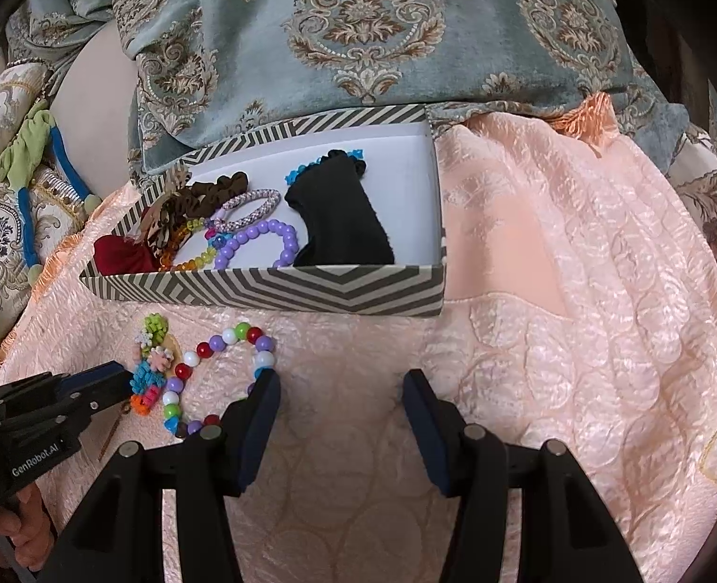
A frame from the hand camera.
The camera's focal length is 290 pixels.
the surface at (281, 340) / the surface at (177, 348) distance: 3.0 in.
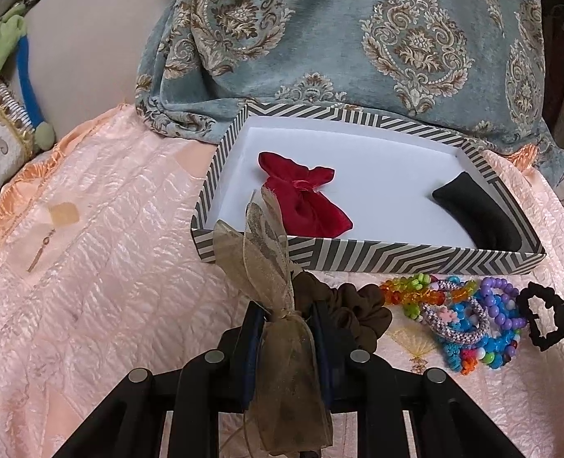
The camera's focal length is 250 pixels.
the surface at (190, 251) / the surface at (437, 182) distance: 11.0 in.
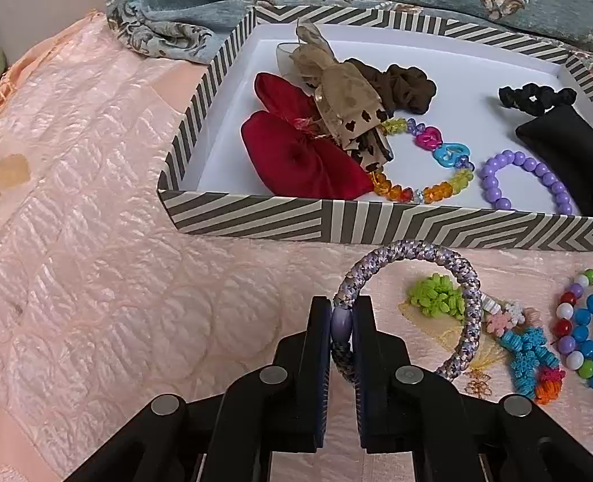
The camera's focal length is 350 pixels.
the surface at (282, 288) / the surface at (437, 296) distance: 2.8 in.
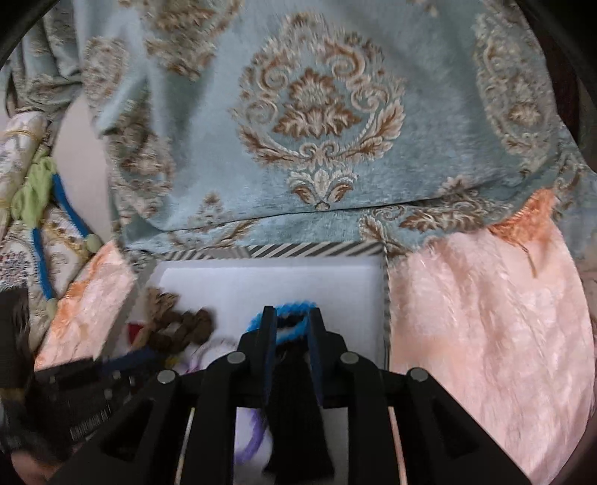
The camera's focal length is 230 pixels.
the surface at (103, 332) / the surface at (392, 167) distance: 18.7 in.
